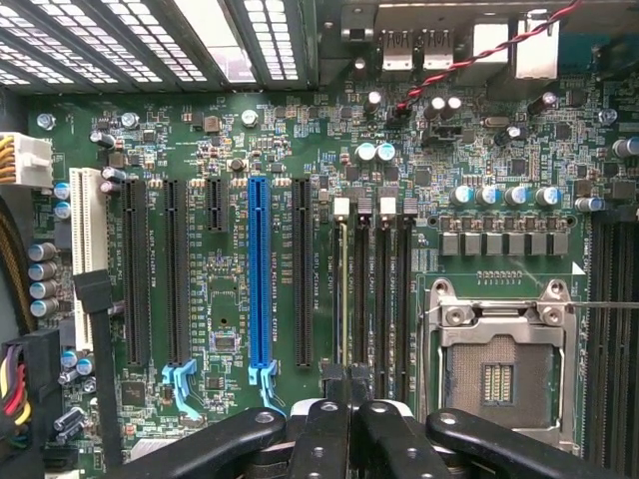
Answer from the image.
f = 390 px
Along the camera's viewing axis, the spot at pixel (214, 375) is 19.6 cm out.
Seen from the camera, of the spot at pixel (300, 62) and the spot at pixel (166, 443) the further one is the spot at pixel (166, 443).
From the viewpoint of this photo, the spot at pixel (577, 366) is 19.2 cm away.
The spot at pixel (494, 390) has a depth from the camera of 19.1 cm.
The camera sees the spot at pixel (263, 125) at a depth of 18.9 cm.
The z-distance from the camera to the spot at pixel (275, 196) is 19.0 cm.
